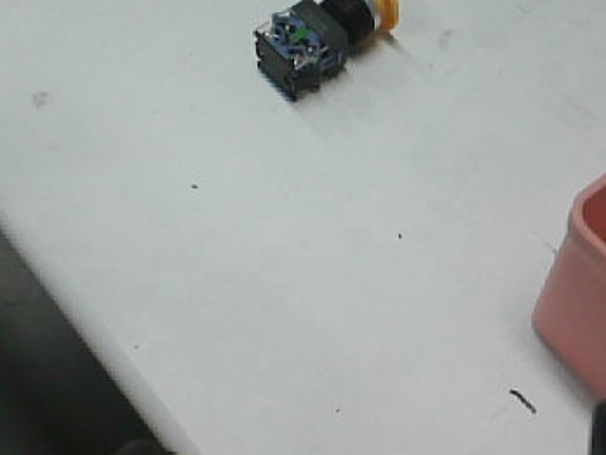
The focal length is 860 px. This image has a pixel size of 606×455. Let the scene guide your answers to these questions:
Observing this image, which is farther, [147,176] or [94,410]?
[94,410]

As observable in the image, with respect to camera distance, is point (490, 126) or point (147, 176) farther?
point (490, 126)

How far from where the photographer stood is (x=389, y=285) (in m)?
0.417

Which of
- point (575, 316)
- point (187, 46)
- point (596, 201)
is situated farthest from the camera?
point (187, 46)

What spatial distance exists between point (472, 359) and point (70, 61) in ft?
0.862

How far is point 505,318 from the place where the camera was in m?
0.410

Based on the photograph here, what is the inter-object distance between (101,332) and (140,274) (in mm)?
32

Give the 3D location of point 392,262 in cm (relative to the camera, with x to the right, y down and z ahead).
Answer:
(4.5, 1.7, 42.3)

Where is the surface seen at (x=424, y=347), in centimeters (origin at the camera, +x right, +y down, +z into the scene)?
(5.7, 5.7, 40.1)

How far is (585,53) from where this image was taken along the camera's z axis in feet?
1.626

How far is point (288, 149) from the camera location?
45.4 cm

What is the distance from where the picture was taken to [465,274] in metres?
0.422

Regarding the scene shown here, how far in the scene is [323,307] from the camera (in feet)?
1.342

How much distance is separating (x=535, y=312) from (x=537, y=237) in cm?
5.2

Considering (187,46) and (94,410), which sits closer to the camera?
(187,46)

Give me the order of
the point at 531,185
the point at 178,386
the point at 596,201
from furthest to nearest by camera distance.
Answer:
the point at 531,185 → the point at 178,386 → the point at 596,201

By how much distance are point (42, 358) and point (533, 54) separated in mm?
907

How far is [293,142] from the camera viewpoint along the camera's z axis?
457mm

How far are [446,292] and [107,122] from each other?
195 millimetres

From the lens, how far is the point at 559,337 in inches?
15.13

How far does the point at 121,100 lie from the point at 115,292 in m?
0.111

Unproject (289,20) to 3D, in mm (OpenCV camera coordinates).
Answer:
(-6, -109, 460)

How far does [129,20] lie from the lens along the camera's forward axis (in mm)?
489
